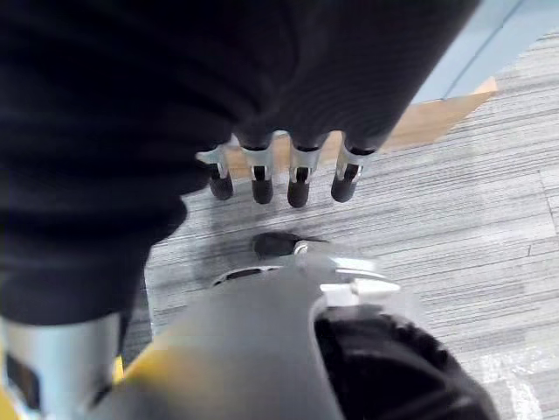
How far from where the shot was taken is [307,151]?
0.133m

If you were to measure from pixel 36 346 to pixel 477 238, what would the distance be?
75.9cm

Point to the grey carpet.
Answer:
(472, 218)

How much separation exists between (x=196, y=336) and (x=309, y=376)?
0.031 metres

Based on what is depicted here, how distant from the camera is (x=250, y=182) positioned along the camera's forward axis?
0.626 meters

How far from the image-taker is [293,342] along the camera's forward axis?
0.259 ft

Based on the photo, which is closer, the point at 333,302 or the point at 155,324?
the point at 333,302

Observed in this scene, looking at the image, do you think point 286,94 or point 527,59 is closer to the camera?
point 286,94

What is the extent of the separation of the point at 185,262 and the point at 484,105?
765 millimetres

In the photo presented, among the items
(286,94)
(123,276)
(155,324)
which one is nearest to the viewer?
(123,276)

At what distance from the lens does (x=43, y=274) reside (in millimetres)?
68

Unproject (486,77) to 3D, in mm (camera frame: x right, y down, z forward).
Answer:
(285, -189, 356)

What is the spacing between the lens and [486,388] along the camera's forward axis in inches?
23.18

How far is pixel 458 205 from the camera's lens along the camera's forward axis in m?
0.623

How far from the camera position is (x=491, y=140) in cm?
62.8

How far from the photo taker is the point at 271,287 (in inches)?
4.07

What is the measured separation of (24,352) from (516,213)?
82.9cm

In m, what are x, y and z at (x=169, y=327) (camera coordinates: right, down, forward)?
(-0.030, 0.032, 0.085)
